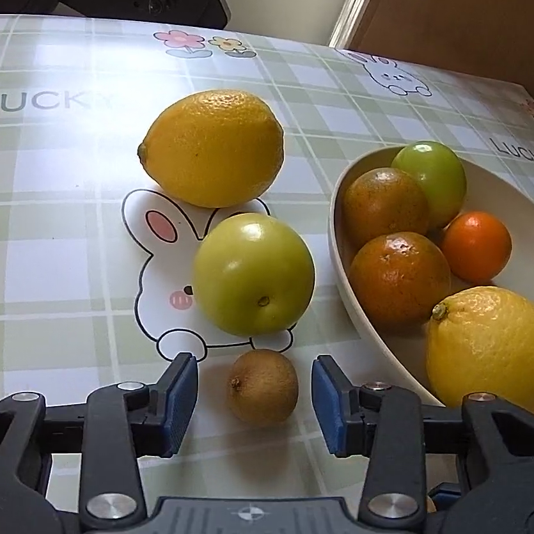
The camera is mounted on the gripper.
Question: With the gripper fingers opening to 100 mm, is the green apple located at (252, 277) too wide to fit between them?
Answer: No

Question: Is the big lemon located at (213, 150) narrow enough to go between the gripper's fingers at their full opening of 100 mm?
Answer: Yes

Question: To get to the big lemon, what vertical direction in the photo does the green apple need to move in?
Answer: up

